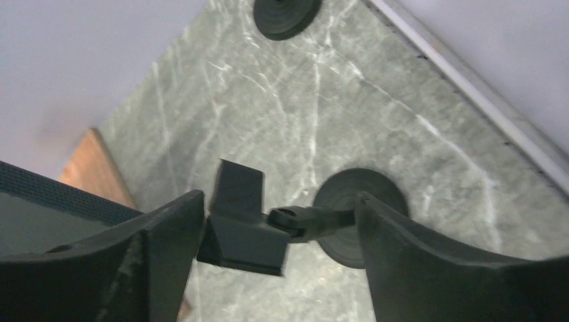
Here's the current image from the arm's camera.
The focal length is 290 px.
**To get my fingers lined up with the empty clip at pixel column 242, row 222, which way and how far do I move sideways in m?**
Left: 0.015 m.

